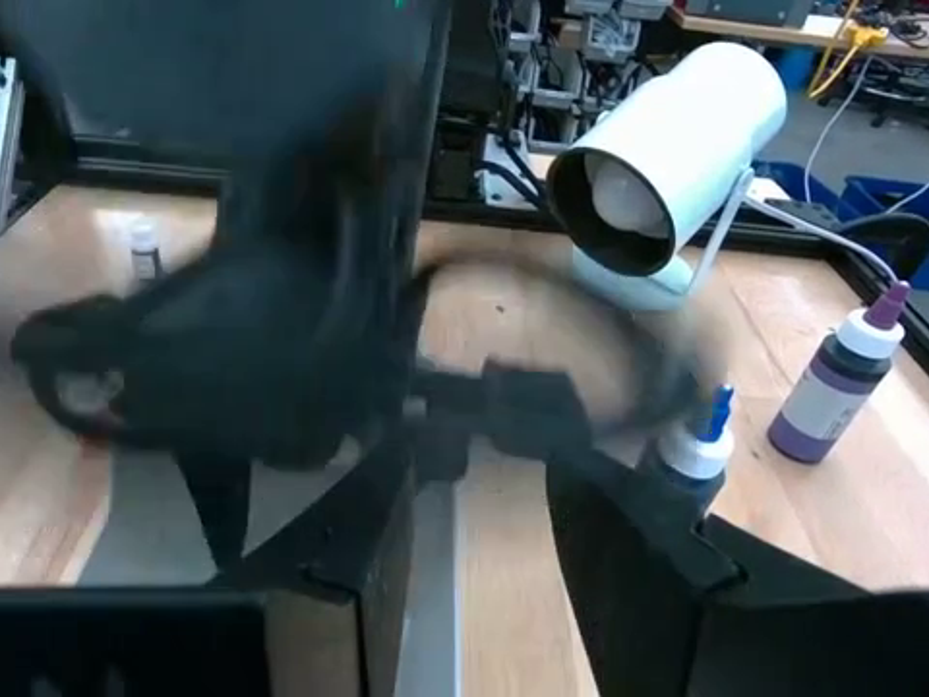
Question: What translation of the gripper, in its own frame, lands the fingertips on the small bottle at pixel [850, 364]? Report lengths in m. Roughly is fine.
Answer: right 0.22, down 0.07, forward 0.21

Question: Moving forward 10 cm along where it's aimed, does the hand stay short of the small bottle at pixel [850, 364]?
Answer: yep

